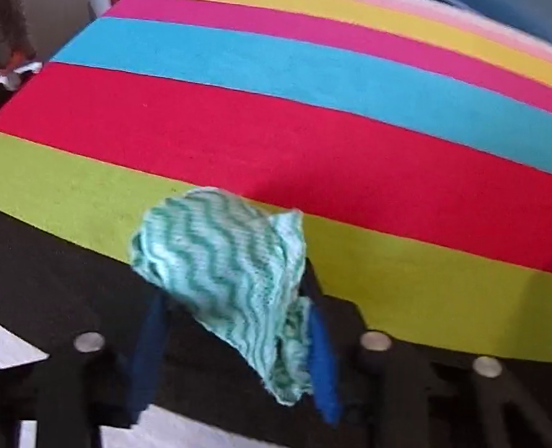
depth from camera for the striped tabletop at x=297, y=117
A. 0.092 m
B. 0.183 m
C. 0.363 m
B

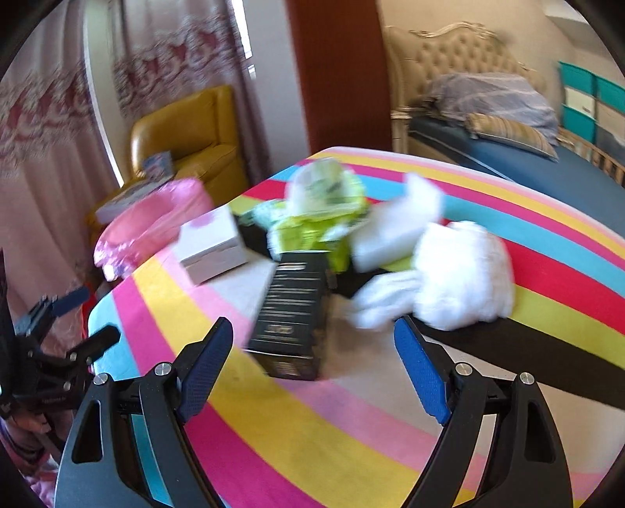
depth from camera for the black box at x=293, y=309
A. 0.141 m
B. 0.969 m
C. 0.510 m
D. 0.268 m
A

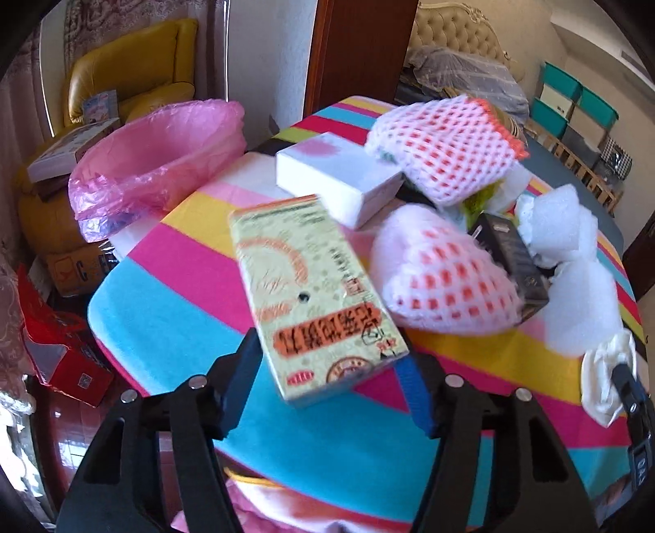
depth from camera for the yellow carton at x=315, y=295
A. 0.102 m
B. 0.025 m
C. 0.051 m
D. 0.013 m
A

